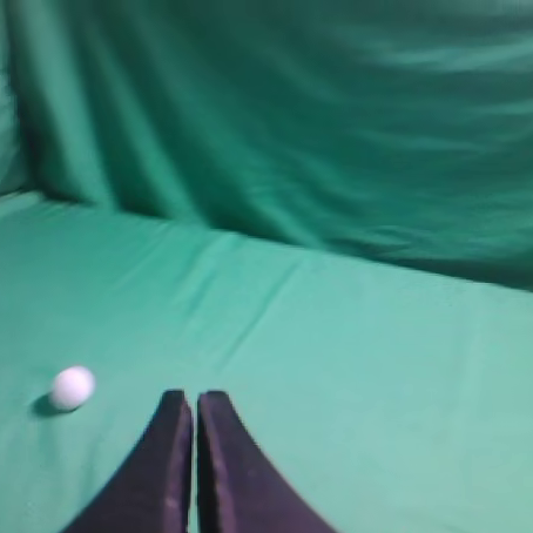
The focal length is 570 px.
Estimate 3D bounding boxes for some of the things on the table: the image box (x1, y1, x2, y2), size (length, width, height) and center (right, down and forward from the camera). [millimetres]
1. white ball: [50, 366, 95, 411], [61, 32, 39], [-195, 127, 590] mm

